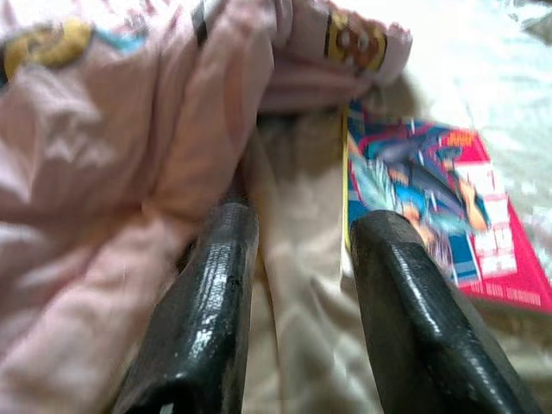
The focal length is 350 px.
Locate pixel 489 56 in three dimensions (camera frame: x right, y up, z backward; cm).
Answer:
(35.5, 25.6, -58.5)

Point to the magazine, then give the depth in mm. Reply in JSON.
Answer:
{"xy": [430, 197], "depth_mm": 294}

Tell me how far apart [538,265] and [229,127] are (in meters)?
0.244

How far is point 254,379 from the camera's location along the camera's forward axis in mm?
188

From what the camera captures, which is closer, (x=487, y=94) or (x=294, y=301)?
(x=294, y=301)

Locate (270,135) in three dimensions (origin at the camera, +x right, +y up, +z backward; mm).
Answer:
(-8, 68, -330)

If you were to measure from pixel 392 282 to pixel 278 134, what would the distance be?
0.918 feet

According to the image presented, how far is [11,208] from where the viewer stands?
0.600ft

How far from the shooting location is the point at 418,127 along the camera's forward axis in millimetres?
374

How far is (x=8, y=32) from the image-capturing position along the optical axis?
9.68 inches

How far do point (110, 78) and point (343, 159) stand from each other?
0.625 feet

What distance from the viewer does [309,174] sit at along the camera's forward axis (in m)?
0.296

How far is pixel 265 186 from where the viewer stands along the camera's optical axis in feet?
0.883

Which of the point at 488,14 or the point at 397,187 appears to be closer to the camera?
the point at 397,187

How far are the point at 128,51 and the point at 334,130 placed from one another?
0.198m

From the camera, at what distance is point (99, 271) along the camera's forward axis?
19.5cm

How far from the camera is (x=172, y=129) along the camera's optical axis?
221 mm

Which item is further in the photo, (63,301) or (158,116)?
(158,116)
